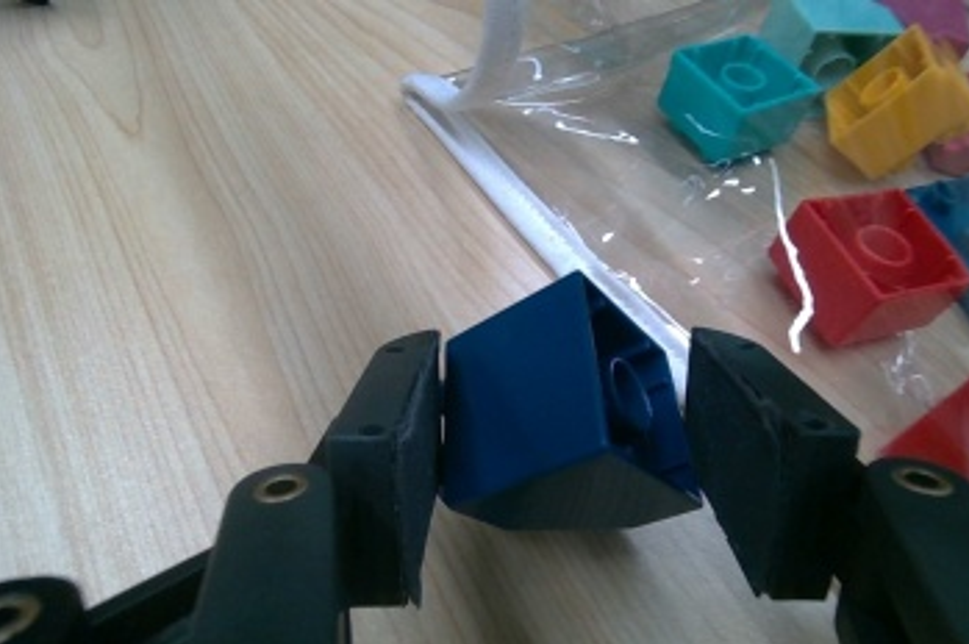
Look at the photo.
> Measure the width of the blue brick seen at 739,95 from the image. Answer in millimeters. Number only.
42
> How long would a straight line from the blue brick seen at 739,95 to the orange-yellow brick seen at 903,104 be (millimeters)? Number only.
45
